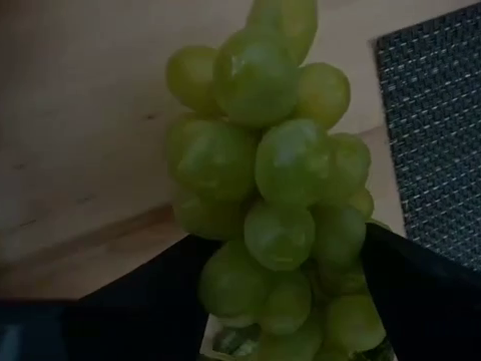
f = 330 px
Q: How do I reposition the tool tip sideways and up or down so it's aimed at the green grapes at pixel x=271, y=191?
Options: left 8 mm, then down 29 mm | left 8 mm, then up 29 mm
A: left 8 mm, then up 29 mm
